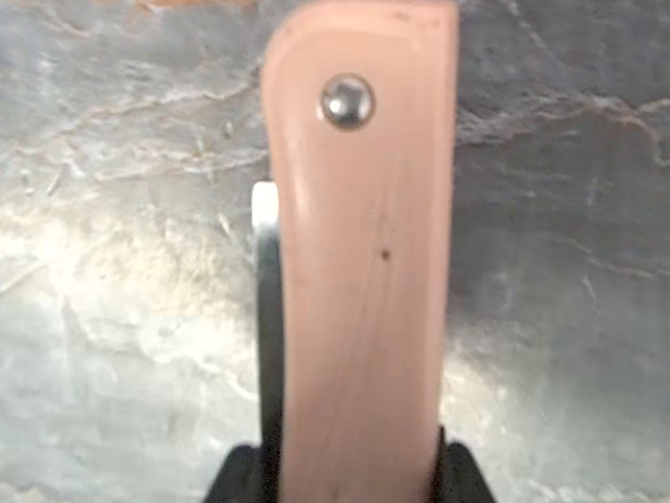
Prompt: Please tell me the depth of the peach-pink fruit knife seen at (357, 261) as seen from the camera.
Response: 8.2 cm.

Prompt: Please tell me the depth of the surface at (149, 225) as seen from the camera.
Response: 12.4 cm.

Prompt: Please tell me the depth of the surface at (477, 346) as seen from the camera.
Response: 12.9 cm.

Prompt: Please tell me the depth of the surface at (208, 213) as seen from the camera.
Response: 12.3 cm.

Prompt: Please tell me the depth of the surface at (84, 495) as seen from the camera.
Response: 14.4 cm.

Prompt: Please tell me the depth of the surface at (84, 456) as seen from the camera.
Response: 14.1 cm.

